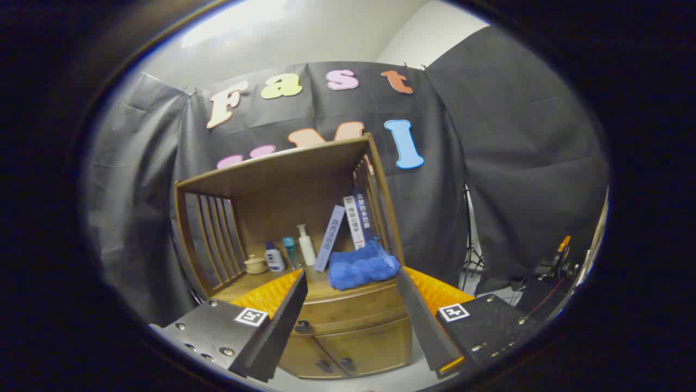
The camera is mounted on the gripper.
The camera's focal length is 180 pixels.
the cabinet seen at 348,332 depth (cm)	33.5
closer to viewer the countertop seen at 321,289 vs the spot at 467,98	countertop seen at 321,289
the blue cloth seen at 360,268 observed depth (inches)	15.5
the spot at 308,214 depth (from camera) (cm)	71.1
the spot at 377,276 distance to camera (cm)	37.2
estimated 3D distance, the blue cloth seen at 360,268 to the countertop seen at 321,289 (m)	0.134
